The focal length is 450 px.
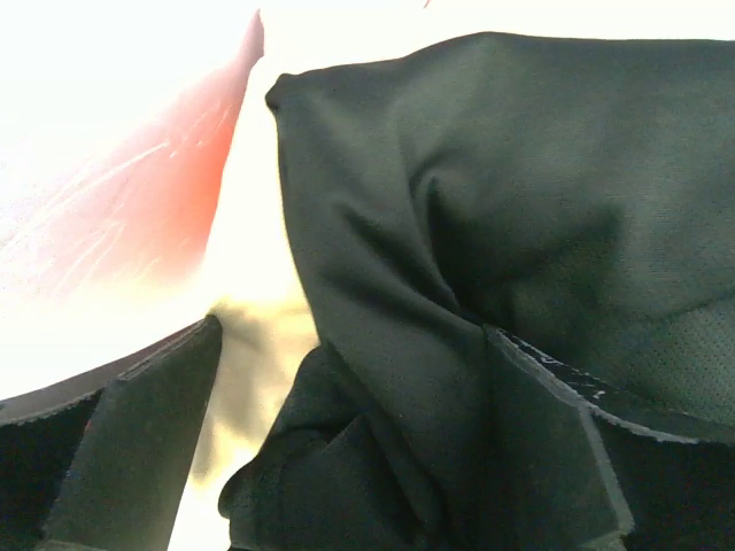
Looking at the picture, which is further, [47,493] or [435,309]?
[435,309]

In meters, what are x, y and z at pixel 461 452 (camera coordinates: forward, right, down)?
(0.121, 0.026, 0.047)

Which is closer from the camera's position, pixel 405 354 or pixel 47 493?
pixel 47 493

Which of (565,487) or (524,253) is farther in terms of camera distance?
(524,253)

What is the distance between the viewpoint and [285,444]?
0.423 feet

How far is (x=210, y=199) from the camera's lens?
0.621 ft

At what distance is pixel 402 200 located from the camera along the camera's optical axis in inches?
5.20

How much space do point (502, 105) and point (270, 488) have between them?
130 millimetres

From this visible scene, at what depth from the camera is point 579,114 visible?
130mm

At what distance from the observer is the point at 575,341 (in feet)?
0.405

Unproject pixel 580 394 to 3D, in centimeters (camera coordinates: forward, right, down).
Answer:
(8.8, 4.2, 2.3)

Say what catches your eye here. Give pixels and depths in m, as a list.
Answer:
- black t-shirt (517, 195): 0.129 m

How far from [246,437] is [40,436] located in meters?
0.078

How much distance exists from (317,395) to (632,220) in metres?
0.099

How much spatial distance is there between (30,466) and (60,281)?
0.094 metres

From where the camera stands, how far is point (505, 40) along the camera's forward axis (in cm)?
13.8

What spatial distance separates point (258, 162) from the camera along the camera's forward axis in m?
0.150

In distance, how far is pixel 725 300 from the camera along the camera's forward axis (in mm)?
110
